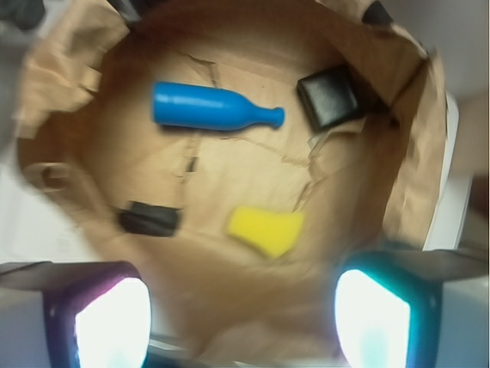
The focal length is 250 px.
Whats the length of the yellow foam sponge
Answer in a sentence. The actual length of the yellow foam sponge is close to 58 millimeters.
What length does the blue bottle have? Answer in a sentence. A ruler laid along the blue bottle would read about 109 millimeters.
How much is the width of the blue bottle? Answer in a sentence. The true width of the blue bottle is 32 millimeters.
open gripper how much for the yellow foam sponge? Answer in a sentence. The yellow foam sponge is approximately 32 millimeters in width.
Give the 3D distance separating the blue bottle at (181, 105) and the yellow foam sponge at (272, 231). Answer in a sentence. The vector from the blue bottle at (181, 105) to the yellow foam sponge at (272, 231) has a length of 120 millimeters.
